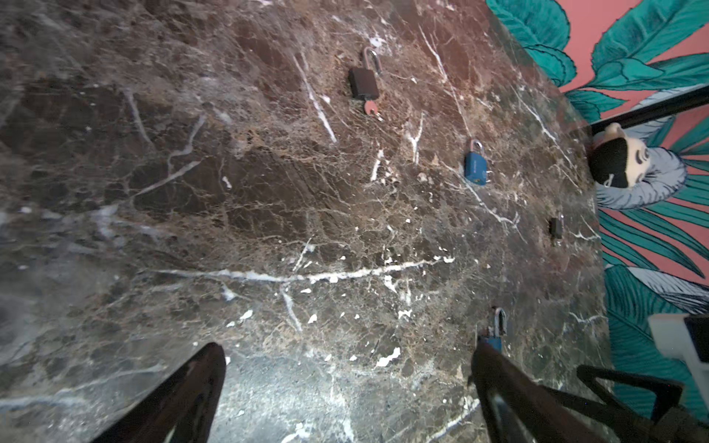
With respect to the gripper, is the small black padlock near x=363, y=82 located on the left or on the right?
Right.

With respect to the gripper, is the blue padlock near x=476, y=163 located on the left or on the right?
Right.

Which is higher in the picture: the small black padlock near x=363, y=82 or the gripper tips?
The small black padlock near x=363, y=82.

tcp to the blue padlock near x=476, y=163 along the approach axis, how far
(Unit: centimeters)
28 centimeters.

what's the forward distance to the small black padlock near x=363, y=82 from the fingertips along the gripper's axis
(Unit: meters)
0.23 meters.

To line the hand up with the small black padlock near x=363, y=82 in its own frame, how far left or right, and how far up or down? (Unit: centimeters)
2 centimeters right, then 9 centimeters up.

